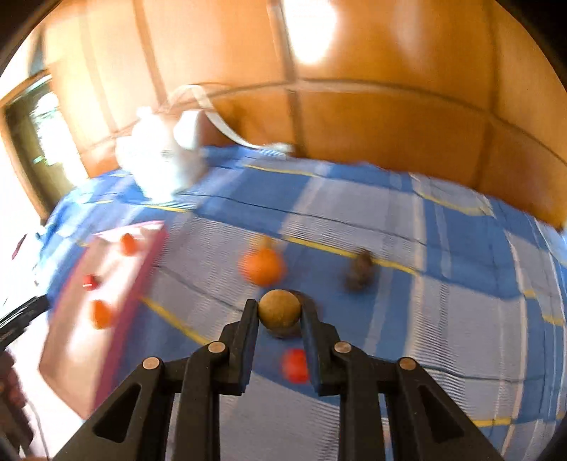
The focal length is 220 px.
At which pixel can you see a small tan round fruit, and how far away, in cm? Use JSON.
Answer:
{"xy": [278, 309], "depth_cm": 10.7}

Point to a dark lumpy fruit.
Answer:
(283, 332)

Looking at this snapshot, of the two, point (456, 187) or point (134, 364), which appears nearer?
point (134, 364)

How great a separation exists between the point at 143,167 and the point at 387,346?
468 mm

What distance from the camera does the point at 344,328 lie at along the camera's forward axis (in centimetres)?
18.7

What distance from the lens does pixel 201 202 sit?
1.153 feet

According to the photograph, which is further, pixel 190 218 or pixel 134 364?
pixel 190 218

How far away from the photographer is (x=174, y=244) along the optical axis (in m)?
0.288

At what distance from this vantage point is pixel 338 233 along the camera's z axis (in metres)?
0.266

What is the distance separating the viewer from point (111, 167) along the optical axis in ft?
2.591

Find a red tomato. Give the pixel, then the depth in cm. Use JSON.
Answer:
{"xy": [295, 365], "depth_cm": 15.3}

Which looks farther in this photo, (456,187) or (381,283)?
(456,187)

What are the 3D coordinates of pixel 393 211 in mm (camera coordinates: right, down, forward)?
(164, -51, 277)

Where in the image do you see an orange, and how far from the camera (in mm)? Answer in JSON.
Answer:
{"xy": [263, 267], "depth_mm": 214}

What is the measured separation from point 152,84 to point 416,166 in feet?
2.269

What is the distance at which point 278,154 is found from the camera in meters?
0.439

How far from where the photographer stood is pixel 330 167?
376 millimetres

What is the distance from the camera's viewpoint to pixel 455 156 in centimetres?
28.2

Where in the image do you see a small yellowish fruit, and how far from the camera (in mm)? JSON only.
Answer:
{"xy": [265, 242], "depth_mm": 246}

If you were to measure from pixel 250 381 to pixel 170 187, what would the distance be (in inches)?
14.59

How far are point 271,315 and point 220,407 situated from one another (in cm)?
12.0

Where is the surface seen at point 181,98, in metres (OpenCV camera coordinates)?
(-0.250, -0.383, 0.423)
